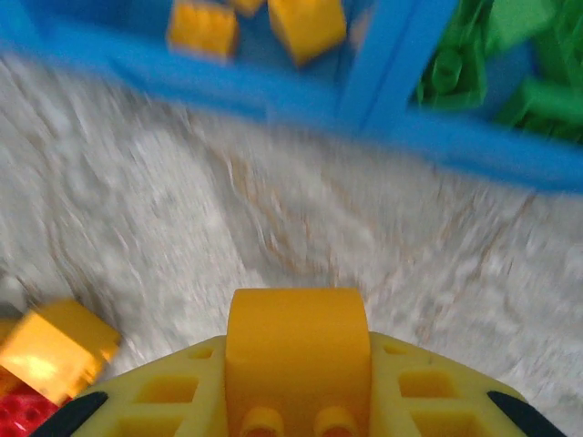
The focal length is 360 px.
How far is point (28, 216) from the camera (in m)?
0.207
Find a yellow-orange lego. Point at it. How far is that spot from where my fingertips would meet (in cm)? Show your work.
Where the fingertips would meet: at (296, 353), depth ≈ 9.3 cm
Yellow-orange lego: at (203, 27), depth ≈ 18.4 cm
Ahead = object depth − fingertip depth = 18.4 − 9.3 = 9.1 cm
Right of the fingertips ≈ -4.7 cm
Down from the fingertips ≈ -13.5 cm
Total distance = √(ahead² + right² + down²) = √(9.1² + (-4.7)² + (-13.5)²) = 16.9 cm
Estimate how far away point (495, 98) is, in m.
0.207
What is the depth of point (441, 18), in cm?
11.0
